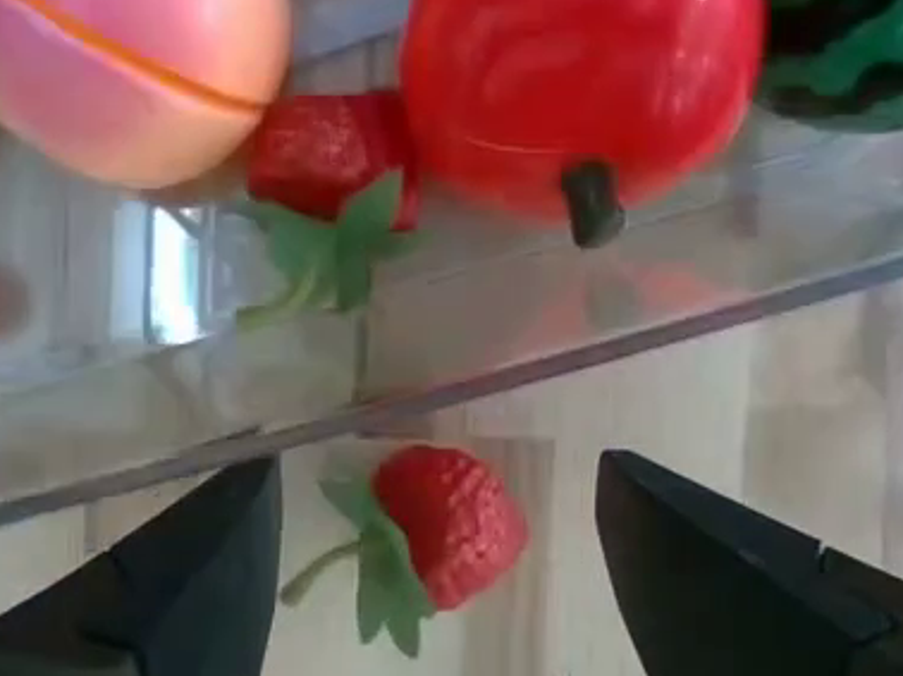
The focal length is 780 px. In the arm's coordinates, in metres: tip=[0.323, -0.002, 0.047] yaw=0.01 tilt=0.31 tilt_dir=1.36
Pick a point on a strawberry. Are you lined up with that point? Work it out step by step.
Strawberry: pixel (440, 529)
Going straight down, the gripper lands at: (416, 422)
Error right in the image ≈ 0.002 m
Error up in the image ≈ -0.016 m
Image right, in the arm's axes = (cos(yaw), sin(yaw)) = (cos(0.01), sin(0.01)) = (1.000, 0.010)
Image up, in the arm's axes = (-sin(yaw), cos(yaw)) = (-0.010, 1.000)
Move = error right × image right + error up × image up = 0.002 × (1.000, 0.010) + (-0.016) × (-0.010, 1.000) = (0.002, -0.016) m
New position = tip + move = (0.323, -0.002) + (0.002, -0.016) = (0.325, -0.018) m
Distance to move = √(0.002² + (-0.016)²) = 0.016 m
Lined up (within 0.02 m)? 0.016 < 0.02, so yes
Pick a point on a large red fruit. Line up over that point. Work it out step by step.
Large red fruit: pixel (584, 48)
Going straight down, the gripper lands at: (416, 422)
Error right in the image ≈ 0.018 m
Error up in the image ≈ 0.061 m
Image right, in the arm's axes = (cos(yaw), sin(yaw)) = (cos(0.01), sin(0.01)) = (1.000, 0.010)
Image up, in the arm's axes = (-sin(yaw), cos(yaw)) = (-0.010, 1.000)
Move = error right × image right + error up × image up = 0.018 × (1.000, 0.010) + 0.061 × (-0.010, 1.000) = (0.017, 0.061) m
New position = tip + move = (0.323, -0.002) + (0.017, 0.061) = (0.340, 0.059) m
Distance to move = √(0.017² + 0.061²) = 0.063 m
Lined up already (within 0.02 m)? 0.063 ≥ 0.02, so no
